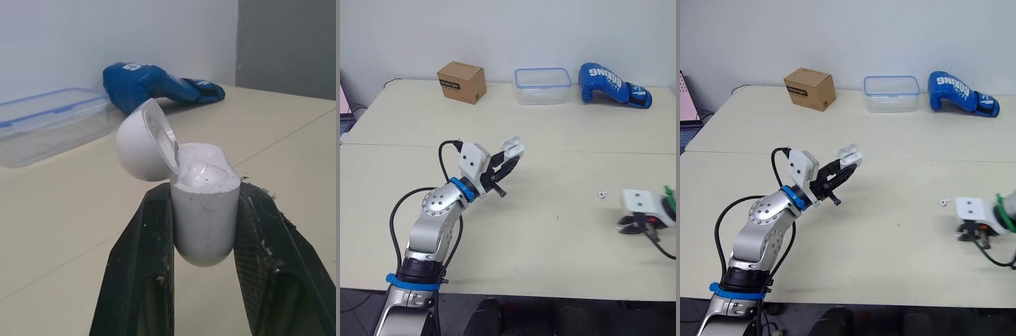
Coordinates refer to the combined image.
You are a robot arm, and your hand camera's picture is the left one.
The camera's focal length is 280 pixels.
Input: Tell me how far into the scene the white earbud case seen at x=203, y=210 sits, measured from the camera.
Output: 7.3 centimeters
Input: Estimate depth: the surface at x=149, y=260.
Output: 6.0 centimeters
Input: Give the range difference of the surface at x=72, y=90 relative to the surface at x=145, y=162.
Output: 51.8 centimeters
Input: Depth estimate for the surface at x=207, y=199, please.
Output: 7.2 centimeters
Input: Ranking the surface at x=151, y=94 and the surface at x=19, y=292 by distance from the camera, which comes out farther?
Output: The surface at x=151, y=94
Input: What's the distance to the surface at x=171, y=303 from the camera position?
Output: 6.1 centimeters
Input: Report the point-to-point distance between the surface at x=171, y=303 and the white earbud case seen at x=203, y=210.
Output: 2.5 centimeters
